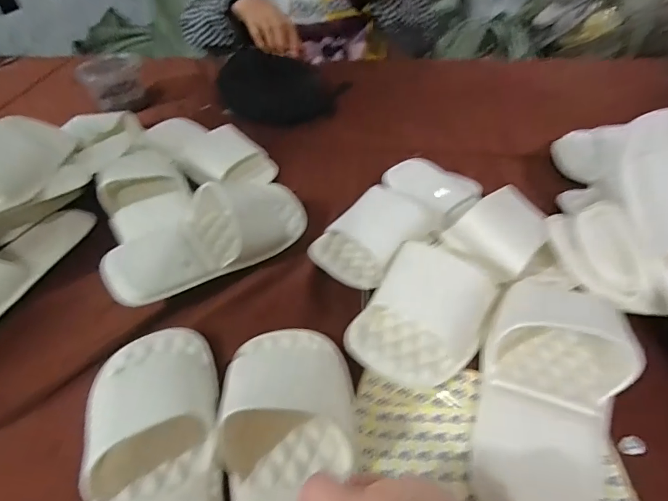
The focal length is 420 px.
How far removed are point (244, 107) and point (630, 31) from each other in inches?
73.09

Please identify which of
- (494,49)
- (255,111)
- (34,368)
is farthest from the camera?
(494,49)

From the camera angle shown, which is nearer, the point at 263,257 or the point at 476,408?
the point at 476,408

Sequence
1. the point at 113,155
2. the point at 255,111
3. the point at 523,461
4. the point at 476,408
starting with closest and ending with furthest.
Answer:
the point at 523,461 → the point at 476,408 → the point at 113,155 → the point at 255,111

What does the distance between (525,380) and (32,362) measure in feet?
1.438

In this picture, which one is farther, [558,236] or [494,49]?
[494,49]

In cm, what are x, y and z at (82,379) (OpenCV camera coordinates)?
(-23.0, 11.8, 37.3)

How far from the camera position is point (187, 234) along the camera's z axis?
0.451 meters

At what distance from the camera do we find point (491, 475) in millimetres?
296

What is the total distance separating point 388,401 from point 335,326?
0.090 m

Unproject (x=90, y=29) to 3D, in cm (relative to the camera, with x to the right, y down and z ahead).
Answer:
(-110.3, -99.9, 185.4)

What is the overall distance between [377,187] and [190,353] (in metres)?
0.266

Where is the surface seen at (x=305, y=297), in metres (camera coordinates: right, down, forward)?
(-0.030, 0.049, 0.434)

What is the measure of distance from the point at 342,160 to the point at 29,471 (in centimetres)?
49.2

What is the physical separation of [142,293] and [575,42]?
2169mm

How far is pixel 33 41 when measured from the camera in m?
1.628

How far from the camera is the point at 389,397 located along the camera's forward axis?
349 mm

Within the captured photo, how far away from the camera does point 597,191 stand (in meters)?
0.508

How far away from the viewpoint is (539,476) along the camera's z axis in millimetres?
289

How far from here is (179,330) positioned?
383 millimetres

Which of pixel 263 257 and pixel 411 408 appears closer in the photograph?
pixel 411 408

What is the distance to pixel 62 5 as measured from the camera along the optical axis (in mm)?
1723

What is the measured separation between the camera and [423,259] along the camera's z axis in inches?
15.66
